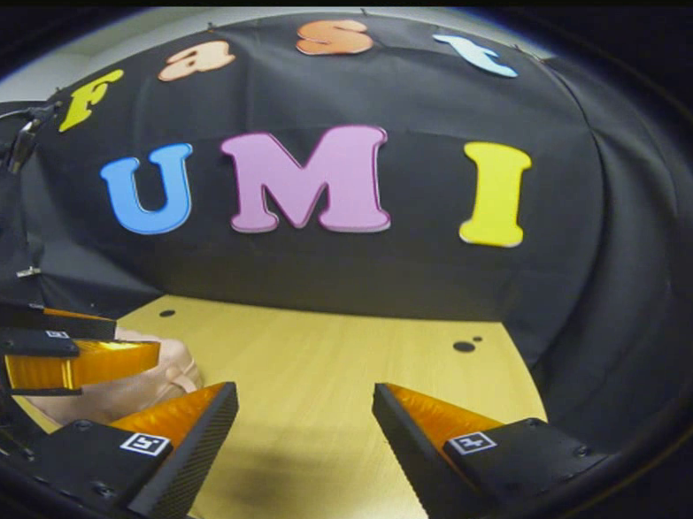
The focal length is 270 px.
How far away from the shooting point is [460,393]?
0.43 m

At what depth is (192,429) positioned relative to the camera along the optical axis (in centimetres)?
7.0

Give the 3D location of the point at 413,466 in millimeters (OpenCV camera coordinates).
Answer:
(34, 89, 71)

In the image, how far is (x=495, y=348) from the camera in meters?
0.58

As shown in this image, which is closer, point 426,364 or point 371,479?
point 371,479

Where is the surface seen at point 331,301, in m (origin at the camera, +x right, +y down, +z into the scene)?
(-0.039, 0.127, 0.707)

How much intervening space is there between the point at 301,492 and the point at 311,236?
22.81 inches

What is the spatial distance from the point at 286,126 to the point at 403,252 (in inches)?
16.54

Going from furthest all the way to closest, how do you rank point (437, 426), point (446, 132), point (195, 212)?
point (195, 212), point (446, 132), point (437, 426)

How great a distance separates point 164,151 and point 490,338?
1.05m

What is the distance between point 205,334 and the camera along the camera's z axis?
23.37 inches

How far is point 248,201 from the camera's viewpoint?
592mm

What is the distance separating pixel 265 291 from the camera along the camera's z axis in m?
0.71

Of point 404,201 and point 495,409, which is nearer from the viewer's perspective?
point 495,409

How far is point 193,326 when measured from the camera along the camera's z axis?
625mm

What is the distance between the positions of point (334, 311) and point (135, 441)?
0.69 m

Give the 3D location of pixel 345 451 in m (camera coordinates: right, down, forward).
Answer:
(0.015, 0.314, 0.296)

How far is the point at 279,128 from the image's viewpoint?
50.8cm

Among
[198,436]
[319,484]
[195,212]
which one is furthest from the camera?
[195,212]

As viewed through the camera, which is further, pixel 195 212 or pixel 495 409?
pixel 195 212

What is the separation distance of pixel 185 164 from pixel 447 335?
0.84 meters

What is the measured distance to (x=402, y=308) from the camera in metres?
0.70

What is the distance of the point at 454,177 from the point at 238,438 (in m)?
0.71
